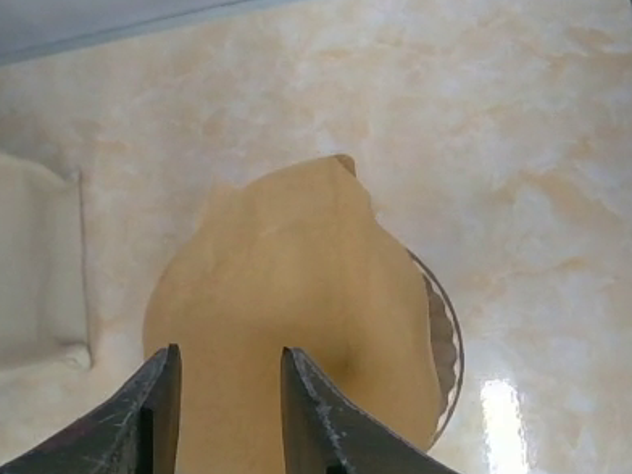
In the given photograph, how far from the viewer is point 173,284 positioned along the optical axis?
0.675 ft

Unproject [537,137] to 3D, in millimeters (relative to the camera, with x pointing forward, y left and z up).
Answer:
(424, -140, 63)

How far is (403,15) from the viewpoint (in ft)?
1.463

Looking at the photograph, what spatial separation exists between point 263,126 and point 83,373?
21.8 centimetres

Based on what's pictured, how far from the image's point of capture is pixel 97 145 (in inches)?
18.09

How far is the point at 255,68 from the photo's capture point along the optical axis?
1.486 feet

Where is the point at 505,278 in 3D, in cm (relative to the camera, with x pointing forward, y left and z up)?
(41.3, -11.9, -2.7)

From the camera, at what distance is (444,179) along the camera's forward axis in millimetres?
426

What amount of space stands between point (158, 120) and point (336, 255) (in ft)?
0.986

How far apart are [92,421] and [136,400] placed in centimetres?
1.0

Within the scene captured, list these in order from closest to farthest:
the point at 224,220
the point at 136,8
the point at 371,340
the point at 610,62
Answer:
the point at 371,340
the point at 224,220
the point at 610,62
the point at 136,8

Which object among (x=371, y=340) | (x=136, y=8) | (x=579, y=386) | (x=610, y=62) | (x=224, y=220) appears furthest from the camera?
(x=136, y=8)

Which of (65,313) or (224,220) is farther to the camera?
(65,313)

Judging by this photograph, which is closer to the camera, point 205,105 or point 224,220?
point 224,220

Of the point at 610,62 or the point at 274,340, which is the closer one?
the point at 274,340

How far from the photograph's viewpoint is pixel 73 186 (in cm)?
45.0

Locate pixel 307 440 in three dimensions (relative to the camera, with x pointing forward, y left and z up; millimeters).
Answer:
(95, 1, -31)

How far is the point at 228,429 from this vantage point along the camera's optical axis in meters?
0.188

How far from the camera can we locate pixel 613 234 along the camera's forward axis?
410 millimetres

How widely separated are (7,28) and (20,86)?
0.043 meters

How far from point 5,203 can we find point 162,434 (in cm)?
32.8

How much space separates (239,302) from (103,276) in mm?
278

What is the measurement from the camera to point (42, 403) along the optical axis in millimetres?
436
